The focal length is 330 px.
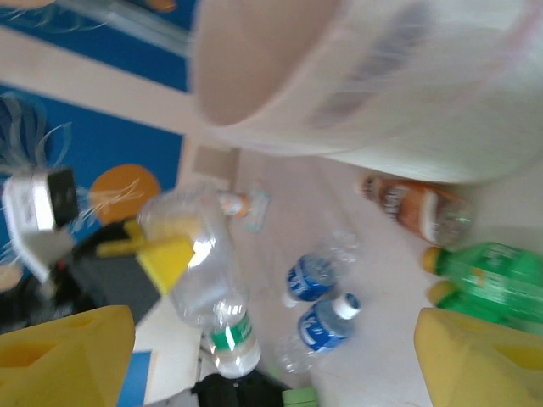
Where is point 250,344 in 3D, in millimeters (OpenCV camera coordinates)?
(-16, 118, 278)

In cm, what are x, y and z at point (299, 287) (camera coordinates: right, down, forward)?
(4.4, 12.6, 49.8)

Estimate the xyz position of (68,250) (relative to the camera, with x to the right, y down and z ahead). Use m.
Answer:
(-0.147, 0.034, 0.241)

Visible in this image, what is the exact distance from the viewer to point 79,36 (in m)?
0.730

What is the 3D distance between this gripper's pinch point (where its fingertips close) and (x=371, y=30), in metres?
0.142

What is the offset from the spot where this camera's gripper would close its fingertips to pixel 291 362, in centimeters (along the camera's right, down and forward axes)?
(3.5, 23.8, 47.2)

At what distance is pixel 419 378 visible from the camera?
0.387 metres

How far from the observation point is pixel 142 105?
2.637ft

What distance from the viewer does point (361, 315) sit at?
47.2 centimetres

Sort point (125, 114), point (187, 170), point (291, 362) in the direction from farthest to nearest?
point (187, 170) > point (125, 114) > point (291, 362)

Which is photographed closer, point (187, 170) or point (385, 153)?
point (385, 153)

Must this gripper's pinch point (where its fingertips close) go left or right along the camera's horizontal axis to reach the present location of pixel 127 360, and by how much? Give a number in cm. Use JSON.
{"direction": "left", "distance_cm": 4.1}

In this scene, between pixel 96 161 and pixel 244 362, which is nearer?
pixel 244 362

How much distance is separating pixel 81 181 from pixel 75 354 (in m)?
0.755

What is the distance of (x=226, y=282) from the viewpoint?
249mm

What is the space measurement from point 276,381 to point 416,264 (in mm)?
345

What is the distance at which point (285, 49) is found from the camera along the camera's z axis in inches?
15.09

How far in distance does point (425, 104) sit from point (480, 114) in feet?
0.197

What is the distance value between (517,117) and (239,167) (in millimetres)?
657

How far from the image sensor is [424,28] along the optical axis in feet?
0.557

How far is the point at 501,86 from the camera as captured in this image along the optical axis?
227 millimetres

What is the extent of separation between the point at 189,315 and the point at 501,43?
27.6 cm

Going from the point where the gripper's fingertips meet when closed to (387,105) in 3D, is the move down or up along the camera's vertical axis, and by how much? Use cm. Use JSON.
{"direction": "up", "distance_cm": 9.4}

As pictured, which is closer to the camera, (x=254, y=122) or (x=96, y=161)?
(x=254, y=122)

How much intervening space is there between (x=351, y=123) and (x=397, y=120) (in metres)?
0.033

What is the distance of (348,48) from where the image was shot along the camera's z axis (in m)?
0.164

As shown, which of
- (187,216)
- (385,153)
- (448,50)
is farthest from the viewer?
(385,153)
